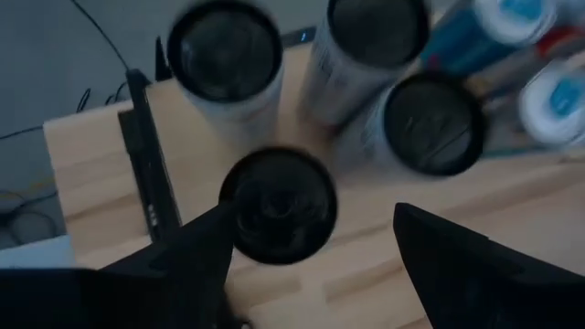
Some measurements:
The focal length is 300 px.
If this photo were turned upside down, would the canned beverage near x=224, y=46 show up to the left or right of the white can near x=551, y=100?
right

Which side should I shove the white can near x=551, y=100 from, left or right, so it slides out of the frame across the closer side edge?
left

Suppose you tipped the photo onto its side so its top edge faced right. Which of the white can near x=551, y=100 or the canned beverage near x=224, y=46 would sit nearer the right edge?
the canned beverage

